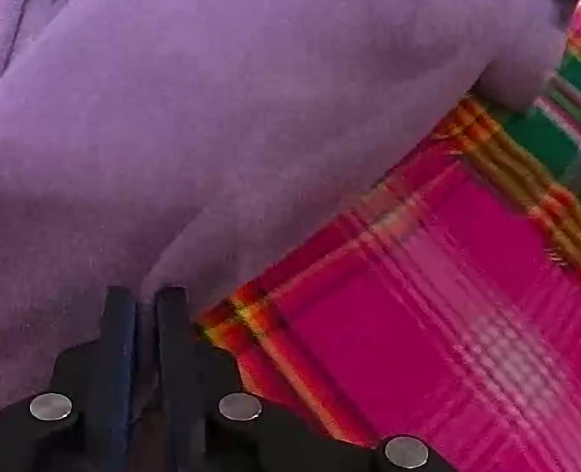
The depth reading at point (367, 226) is 7 inches.
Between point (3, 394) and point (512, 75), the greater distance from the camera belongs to point (512, 75).
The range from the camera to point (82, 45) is 5 inches.
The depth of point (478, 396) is 6 inches.
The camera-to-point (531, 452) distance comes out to 5 inches.
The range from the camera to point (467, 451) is 5 inches.
